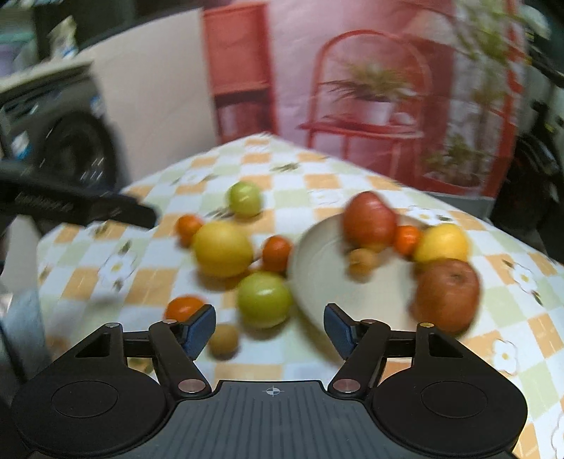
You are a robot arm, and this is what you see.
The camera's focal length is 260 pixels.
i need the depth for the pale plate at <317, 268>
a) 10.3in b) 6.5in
a) 10.3in
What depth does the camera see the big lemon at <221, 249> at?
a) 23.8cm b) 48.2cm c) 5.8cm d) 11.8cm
a) 23.8cm
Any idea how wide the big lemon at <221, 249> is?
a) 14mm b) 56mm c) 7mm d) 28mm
b) 56mm
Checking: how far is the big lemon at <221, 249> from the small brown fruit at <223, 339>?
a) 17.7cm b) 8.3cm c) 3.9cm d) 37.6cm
b) 8.3cm
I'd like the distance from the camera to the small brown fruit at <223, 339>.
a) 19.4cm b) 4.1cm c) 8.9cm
a) 19.4cm
